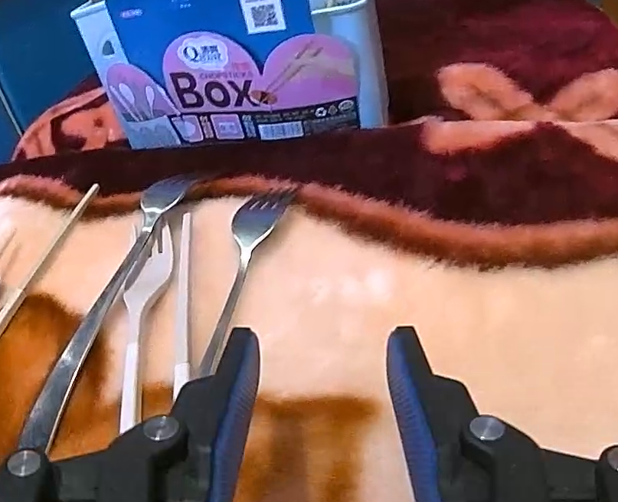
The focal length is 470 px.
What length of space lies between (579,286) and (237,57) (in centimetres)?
19.9

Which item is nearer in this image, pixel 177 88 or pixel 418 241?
pixel 418 241

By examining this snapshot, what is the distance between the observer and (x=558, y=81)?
0.270 metres

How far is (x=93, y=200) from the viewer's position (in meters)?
0.271

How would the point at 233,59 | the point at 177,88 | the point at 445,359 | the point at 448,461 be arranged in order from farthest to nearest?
the point at 177,88, the point at 233,59, the point at 445,359, the point at 448,461

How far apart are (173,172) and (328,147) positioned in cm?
9.7

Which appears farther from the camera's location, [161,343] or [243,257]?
[243,257]

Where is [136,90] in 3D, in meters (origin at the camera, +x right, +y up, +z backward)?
(-0.111, 0.101, -0.274)

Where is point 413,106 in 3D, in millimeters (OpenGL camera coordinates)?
(70, 97, -301)

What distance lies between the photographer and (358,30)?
9.15 inches

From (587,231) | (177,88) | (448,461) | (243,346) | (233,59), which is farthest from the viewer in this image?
(177,88)

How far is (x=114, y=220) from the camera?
248 mm

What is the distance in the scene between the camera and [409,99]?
0.304 m

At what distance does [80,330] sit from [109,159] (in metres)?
0.167

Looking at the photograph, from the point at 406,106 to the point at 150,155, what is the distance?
17.7cm

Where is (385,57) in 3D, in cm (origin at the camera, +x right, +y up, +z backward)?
(5.9, 14.9, -34.0)

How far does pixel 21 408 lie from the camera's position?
0.167 m

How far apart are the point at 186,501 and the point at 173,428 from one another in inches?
0.60

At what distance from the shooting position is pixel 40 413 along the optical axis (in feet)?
0.528

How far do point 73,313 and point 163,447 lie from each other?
155mm

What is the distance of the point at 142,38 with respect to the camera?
0.239 metres

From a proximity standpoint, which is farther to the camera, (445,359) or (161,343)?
(161,343)

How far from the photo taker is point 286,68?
23.8 centimetres
